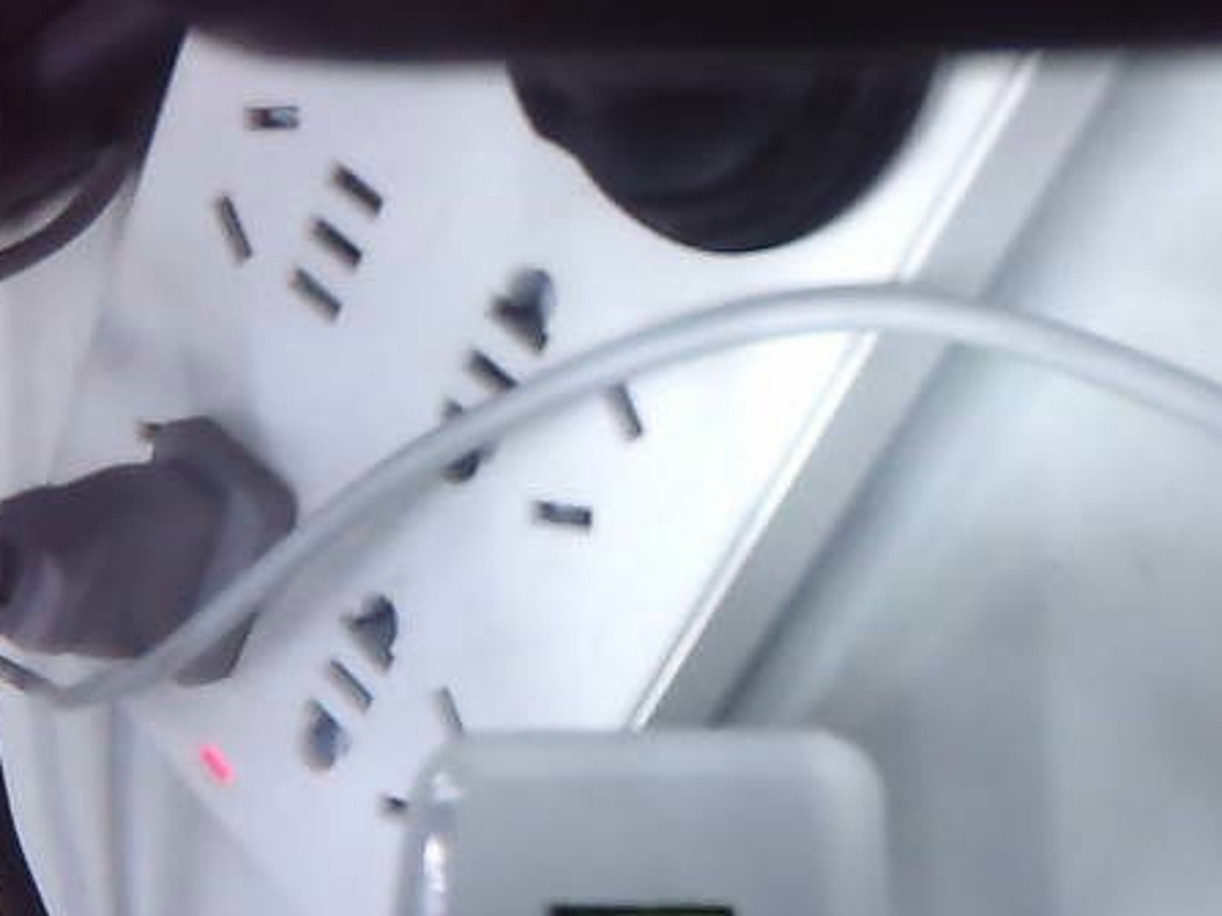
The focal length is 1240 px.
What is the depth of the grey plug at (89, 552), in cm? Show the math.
Physical span ≈ 2.0 cm
Edge pixels: (66, 485), (127, 658)
Apparent span = √((127 - 66)² + (658 - 485)²) = 183 px
Depth = focal length · physical span / apparent span = 1240 · 2.0 / 183 = 13.6 cm
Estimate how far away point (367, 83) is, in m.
0.127
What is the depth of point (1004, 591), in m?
0.132
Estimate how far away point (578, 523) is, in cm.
12.1
